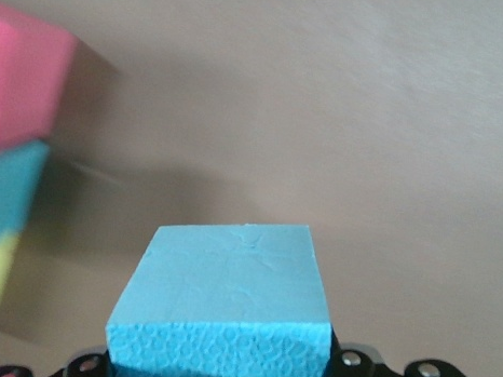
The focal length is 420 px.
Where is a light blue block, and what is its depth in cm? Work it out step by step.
Pixel: (219, 325)
Edges: (108, 323), (329, 323)
Apparent size = 329 - 108 = 221 px
Real size ~ 5.6 cm
Distance from the camera = focal length * real size / apparent size = 420 * 5.6 / 221 = 10.6 cm
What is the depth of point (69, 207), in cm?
25.3
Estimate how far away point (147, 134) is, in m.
0.242
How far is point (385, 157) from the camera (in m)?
0.247
